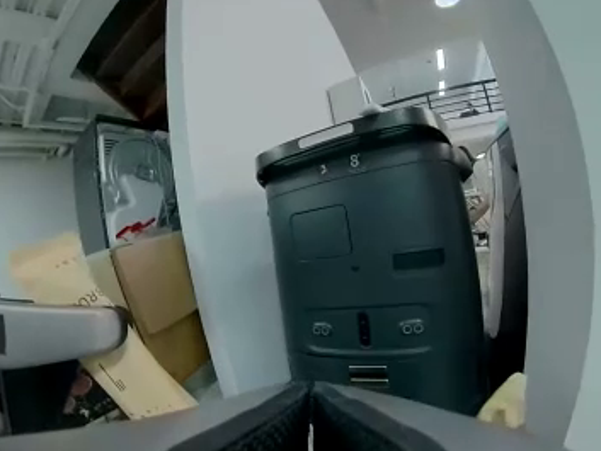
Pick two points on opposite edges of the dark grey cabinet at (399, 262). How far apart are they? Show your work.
Actual span ≈ 51.7 cm
Opposite edges: (276, 272), (476, 256)
Span in pixels = √((476 - 276)² + (272 - 256)²) = 201 px
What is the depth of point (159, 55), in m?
1.38
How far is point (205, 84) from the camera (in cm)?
73.6
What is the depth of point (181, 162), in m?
0.70
